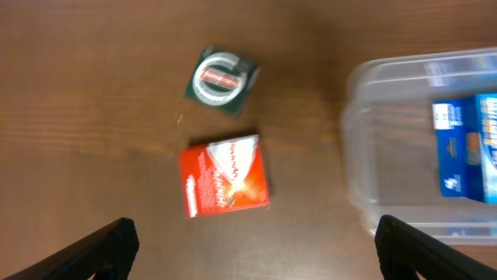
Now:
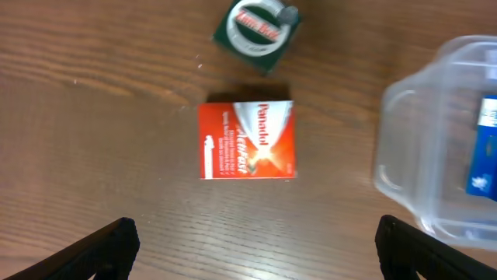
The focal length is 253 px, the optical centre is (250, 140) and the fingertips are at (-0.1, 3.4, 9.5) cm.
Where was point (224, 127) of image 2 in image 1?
[201, 168]
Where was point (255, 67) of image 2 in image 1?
[223, 113]
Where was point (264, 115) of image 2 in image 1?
[233, 152]
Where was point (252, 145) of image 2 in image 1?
[226, 181]
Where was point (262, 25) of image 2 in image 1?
[222, 78]
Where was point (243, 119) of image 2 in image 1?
[216, 159]
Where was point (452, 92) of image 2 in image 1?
[397, 104]
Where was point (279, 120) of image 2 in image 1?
[249, 154]
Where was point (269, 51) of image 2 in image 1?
[230, 99]
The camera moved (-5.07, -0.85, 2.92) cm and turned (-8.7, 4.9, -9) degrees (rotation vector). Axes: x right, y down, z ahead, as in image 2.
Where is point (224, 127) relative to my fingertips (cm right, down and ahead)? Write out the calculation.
Same point in image 1: (201, 168)
Lens distortion: small
Corrected for the turn = (201, 168) rotated by (8.7, -4.9, 9) degrees = (178, 120)
Parallax in x = 178 − 224 = -46 px
Pixels from centre = 178 − 250 = -72 px
Depth = (focal length × move right − pixels from centre × move ahead) ÷ parallax = (253 × (-5.07) − (-72) × 2.92) ÷ (-46) = (-1282.71 − (-210.24)) ÷ (-46) = -1072.47 ÷ (-46) = 23.3 cm
Right of the camera = (x − centre x) × depth ÷ focal length = (224 − 250) × 23.3 ÷ 253 = -2.4 cm
Down from the camera = (y − centre y) × depth ÷ focal length = (127 − 140) × 23.3 ÷ 253 = -1.2 cm
From the fingertips = (right, down, depth) − fingertips = (-2.4, -1.2, 23.3) − (-0.1, 3.4, 9.5) = (-2.3, -4.6, 13.8) cm
Between the fingers? no
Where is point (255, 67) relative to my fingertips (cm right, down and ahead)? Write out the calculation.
Same point in image 1: (223, 113)
Lens distortion: small
Corrected for the turn = (223, 113) rotated by (8.7, -4.9, 9) degrees = (208, 67)
Parallax in x = 208 − 255 = -47 px
Pixels from centre = 208 − 250 = -42 px
Depth = (focal length × move right − pixels from centre × move ahead) ÷ parallax = (253 × (-5.07) − (-42) × 2.92) ÷ (-47) = (-1282.71 − (-122.64)) ÷ (-47) = -1160.07 ÷ (-47) = 24.7 cm
Right of the camera = (x − centre x) × depth ÷ focal length = (255 − 250) × 24.7 ÷ 253 = 0.5 cm
Down from the camera = (y − centre y) × depth ÷ focal length = (67 − 140) × 24.7 ÷ 253 = -7.1 cm
From the fingertips = (right, down, depth) − fingertips = (0.5, -7.1, 24.7) − (-0.1, 3.4, 9.5) = (0.6, -10.5, 15.2) cm
Between the fingers? no
